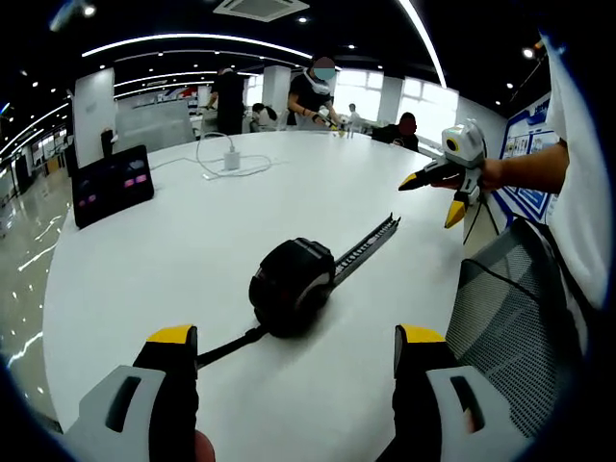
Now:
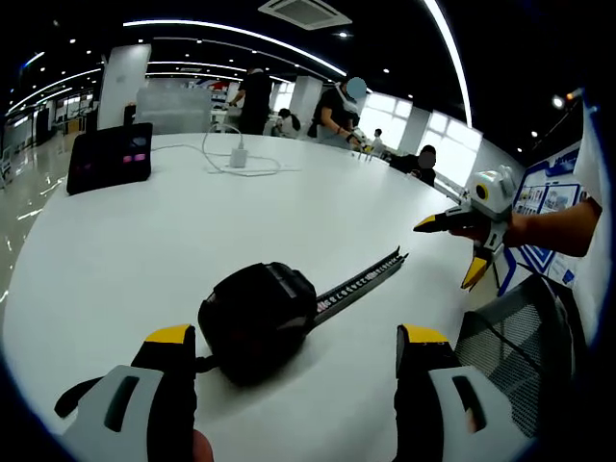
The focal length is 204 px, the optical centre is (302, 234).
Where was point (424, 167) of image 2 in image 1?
[406, 134]
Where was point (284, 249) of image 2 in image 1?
[294, 233]
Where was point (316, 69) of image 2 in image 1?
[281, 58]
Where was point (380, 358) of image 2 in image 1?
[392, 305]
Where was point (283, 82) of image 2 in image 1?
[251, 76]
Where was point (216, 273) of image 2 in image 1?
[243, 263]
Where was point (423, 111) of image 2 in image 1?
[396, 79]
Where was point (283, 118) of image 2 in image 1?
[258, 112]
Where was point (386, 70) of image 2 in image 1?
[351, 46]
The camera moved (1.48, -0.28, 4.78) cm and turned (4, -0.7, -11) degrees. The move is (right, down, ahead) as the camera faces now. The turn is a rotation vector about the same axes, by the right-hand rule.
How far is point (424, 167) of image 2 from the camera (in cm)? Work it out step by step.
In image 1: (406, 134)
Lens distortion: too large to triangulate
Depth by eye ≈ 170.3 cm
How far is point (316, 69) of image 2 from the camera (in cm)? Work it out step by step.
In image 1: (281, 58)
Lens distortion: too large to triangulate
Depth by eye ≈ 412.0 cm
